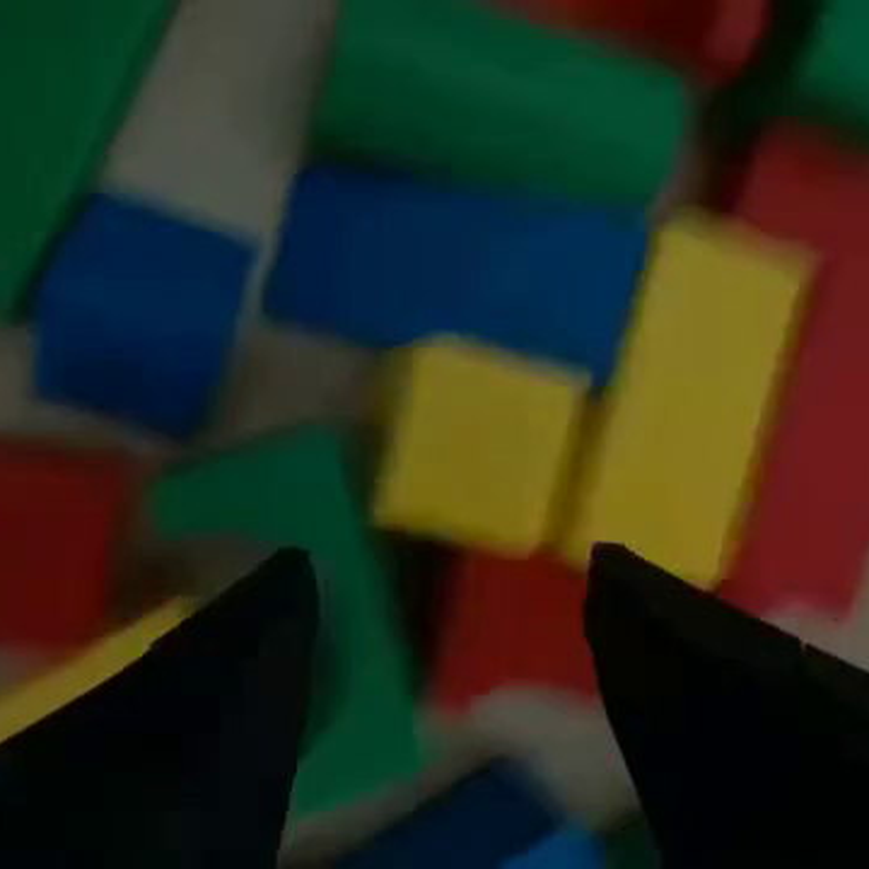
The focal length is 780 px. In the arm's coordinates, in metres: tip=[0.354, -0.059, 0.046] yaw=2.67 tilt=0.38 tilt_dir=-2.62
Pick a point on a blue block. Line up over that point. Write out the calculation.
Blue block: pixel (141, 300)
Where the gripper would land: (400, 544)
Gap right in the image ≈ -0.045 m
Gap up in the image ≈ 0.044 m
Image right, in the arm's axes = (cos(yaw), sin(yaw)) = (cos(2.67), sin(2.67)) = (-0.891, 0.454)
Image up, in the arm's axes = (-sin(yaw), cos(yaw)) = (-0.454, -0.891)
Move = gap right × image right + gap up × image up = -0.045 × (-0.891, 0.454) + 0.044 × (-0.454, -0.891) = (0.020, -0.060) m
Target = tip + move = (0.354, -0.059) + (0.020, -0.060) = (0.374, -0.119) m
Length of the move = √(0.020² + (-0.060)²) = 0.063 m
Lined up to begin with (within 0.02 m)? 0.063 ≥ 0.02, so no
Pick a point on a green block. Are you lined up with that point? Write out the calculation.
Green block: pixel (27, 73)
Where the gripper would land: (400, 544)
Gap right in the image ≈ -0.062 m
Gap up in the image ≈ 0.080 m
Image right, in the arm's axes = (cos(yaw), sin(yaw)) = (cos(2.67), sin(2.67)) = (-0.891, 0.454)
Image up, in the arm's axes = (-sin(yaw), cos(yaw)) = (-0.454, -0.891)
Move = gap right × image right + gap up × image up = -0.062 × (-0.891, 0.454) + 0.080 × (-0.454, -0.891) = (0.019, -0.099) m
Target = tip + move = (0.354, -0.059) + (0.019, -0.099) = (0.373, -0.158) m
Length of the move = √(0.019² + (-0.099)²) = 0.101 m
Lined up (within 0.02 m)? 0.101 ≥ 0.02, so no
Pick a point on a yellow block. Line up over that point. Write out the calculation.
Yellow block: pixel (677, 438)
Where the gripper would land: (400, 544)
Gap right in the image ≈ 0.048 m
Gap up in the image ≈ 0.019 m
Image right, in the arm's axes = (cos(yaw), sin(yaw)) = (cos(2.67), sin(2.67)) = (-0.891, 0.454)
Image up, in the arm's axes = (-sin(yaw), cos(yaw)) = (-0.454, -0.891)
Move = gap right × image right + gap up × image up = 0.048 × (-0.891, 0.454) + 0.019 × (-0.454, -0.891) = (-0.051, 0.005) m
Target = tip + move = (0.354, -0.059) + (-0.051, 0.005) = (0.303, -0.054) m
Length of the move = √((-0.051)² + 0.005²) = 0.051 m
Lined up to begin with (within 0.02 m)? 0.051 ≥ 0.02, so no
